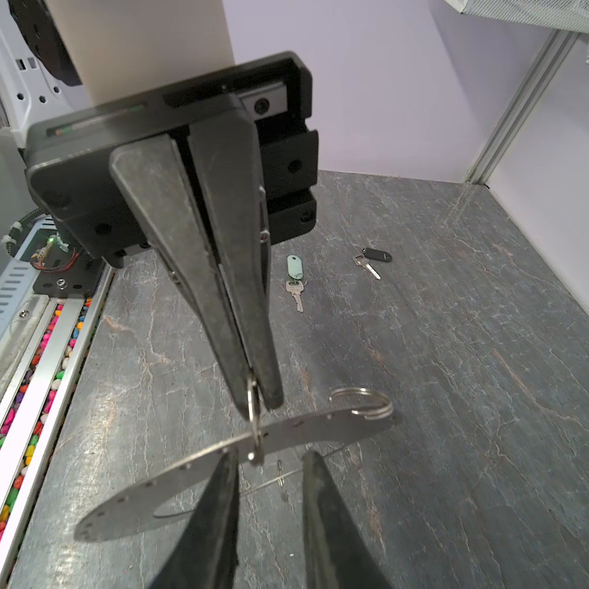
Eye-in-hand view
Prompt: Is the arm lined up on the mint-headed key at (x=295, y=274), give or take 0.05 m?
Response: No

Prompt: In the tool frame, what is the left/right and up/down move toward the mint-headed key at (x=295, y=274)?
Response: Right by 0.043 m, down by 0.118 m

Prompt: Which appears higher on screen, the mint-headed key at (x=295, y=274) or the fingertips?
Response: The mint-headed key at (x=295, y=274)

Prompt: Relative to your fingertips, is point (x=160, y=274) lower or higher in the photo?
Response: Higher

